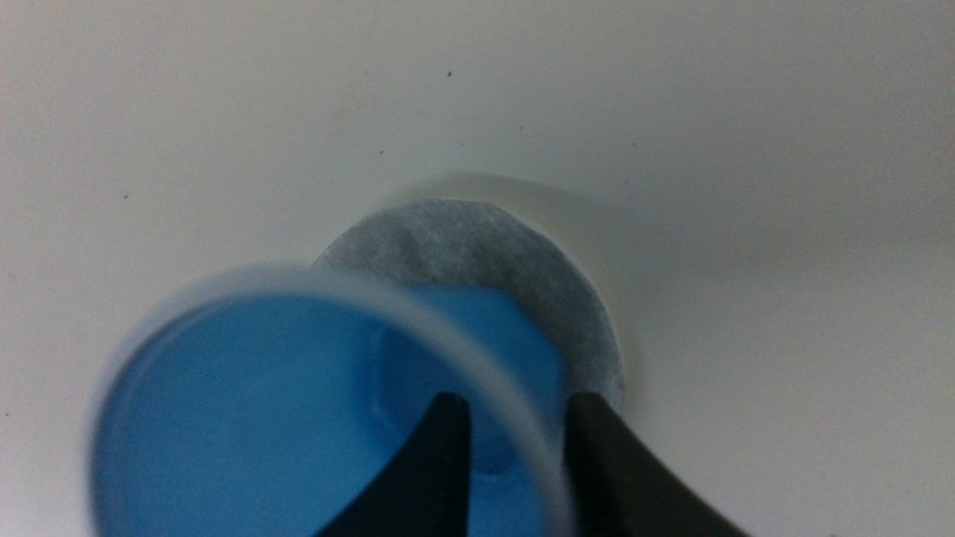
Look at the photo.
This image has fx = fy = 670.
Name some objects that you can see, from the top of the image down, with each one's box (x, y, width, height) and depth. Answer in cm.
- gray round coaster: [315, 200, 309, 212]; 17.2 cm
- blue object: [93, 286, 471, 251]; 16.9 cm

